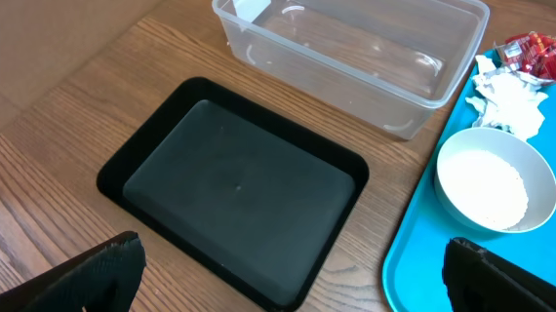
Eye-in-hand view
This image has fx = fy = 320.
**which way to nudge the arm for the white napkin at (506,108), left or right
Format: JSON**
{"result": "right"}

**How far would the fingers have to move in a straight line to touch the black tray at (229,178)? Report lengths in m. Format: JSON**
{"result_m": 0.311}

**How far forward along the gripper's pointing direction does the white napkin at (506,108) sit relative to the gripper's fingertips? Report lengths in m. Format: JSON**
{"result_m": 0.297}

